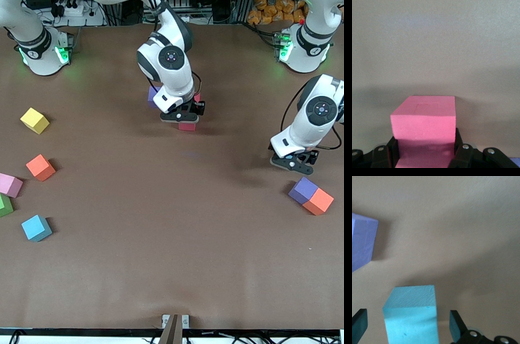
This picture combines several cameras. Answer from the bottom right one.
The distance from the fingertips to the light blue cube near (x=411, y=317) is 0.015 meters.
